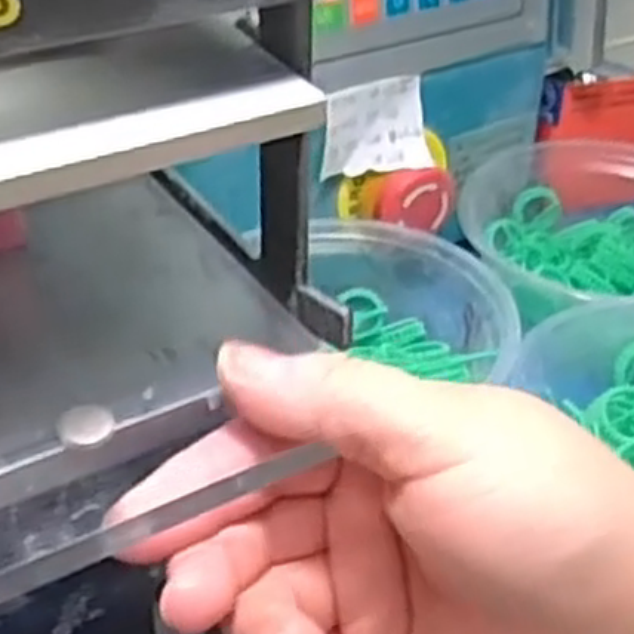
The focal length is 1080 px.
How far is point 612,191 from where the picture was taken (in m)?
0.537

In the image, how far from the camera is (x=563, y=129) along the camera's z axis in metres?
0.558

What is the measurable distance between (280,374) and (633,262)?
0.950ft

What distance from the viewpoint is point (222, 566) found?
8.67 inches

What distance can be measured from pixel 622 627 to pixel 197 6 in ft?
0.470

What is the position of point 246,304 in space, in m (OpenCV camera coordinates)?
(-0.017, -0.003, 0.272)

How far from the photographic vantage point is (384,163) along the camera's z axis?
1.551 feet

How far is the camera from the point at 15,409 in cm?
23.5

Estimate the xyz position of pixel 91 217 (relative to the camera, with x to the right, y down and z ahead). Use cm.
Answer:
(-6.0, -2.6, 29.8)

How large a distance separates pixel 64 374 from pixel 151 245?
0.186ft

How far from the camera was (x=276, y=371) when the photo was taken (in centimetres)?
22.7

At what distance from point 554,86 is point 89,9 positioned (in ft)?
1.270

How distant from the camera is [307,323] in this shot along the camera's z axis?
26.5cm

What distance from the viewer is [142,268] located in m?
0.285

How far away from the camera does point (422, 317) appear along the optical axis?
46.7 cm

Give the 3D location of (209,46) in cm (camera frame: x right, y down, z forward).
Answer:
(-2.2, -5.7, 23.7)
